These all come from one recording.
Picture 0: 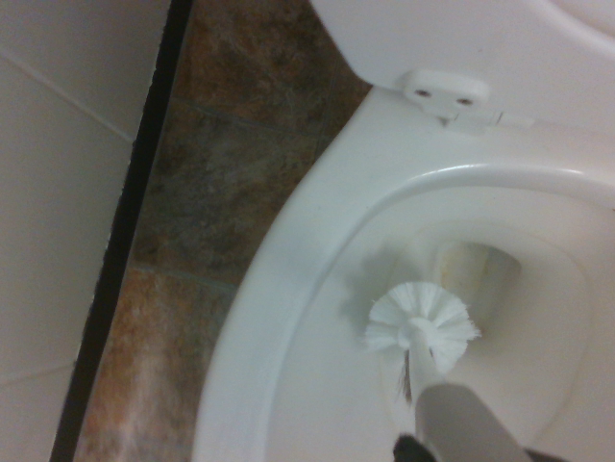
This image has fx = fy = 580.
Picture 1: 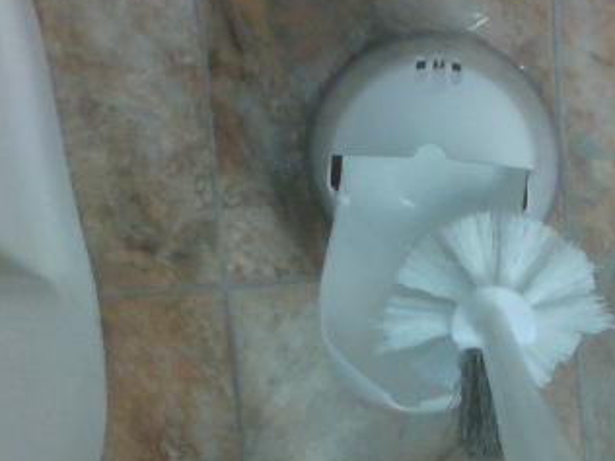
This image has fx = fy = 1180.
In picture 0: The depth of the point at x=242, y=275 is 678 mm.
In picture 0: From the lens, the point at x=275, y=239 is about 317 mm away.
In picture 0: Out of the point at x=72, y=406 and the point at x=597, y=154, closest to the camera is the point at x=597, y=154.
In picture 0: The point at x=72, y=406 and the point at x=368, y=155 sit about 465 mm from each other.
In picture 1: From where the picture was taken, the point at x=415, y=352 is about 522 mm away.
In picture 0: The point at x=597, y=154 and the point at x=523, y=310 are 255 mm apart.
